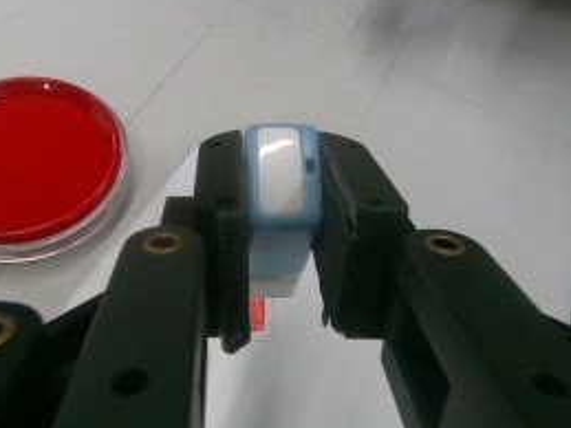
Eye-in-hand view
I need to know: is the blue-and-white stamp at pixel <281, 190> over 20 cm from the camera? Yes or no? no
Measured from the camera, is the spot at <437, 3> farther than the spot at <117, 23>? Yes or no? yes
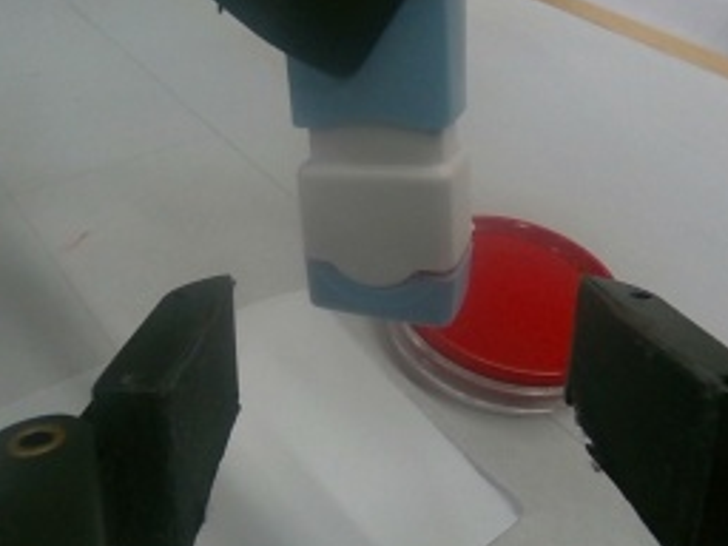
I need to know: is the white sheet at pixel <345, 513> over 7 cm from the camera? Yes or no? yes
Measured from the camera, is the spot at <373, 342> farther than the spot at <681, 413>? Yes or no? yes
